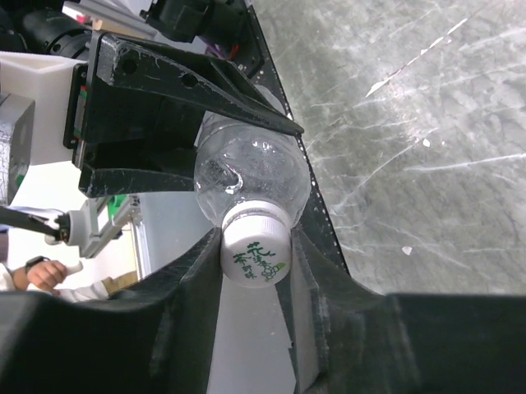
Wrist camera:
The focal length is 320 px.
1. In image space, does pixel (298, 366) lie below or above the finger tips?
In the camera image, pixel (298, 366) is below the finger tips.
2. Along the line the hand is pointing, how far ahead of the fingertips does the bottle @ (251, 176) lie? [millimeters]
Still 30 mm.
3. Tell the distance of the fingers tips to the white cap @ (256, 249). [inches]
It's 0.7 in.
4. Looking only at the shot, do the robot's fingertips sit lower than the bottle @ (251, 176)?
Yes.
